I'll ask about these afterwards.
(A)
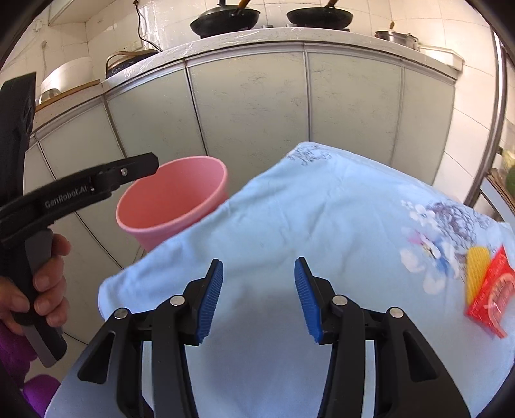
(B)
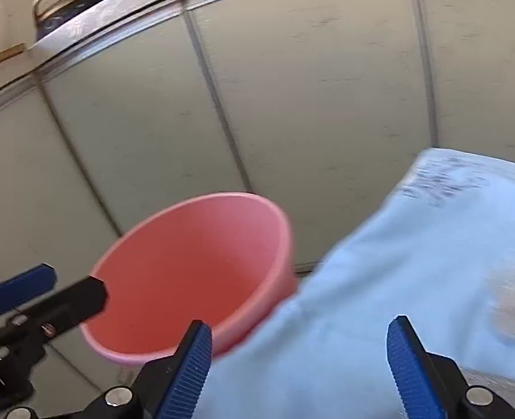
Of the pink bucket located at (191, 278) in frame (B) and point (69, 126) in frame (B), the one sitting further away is point (69, 126) in frame (B).
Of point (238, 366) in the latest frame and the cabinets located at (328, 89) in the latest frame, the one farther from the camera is the cabinets located at (328, 89) in the latest frame.
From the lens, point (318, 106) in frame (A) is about 605 mm away.
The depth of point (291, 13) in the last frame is 567 mm.
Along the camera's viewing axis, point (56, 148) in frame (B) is 739 mm out.
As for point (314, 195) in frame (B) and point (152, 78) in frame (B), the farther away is point (314, 195) in frame (B).
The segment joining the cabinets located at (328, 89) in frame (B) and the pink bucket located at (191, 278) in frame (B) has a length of 415 mm.
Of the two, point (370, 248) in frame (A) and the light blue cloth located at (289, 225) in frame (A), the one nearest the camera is point (370, 248) in frame (A).
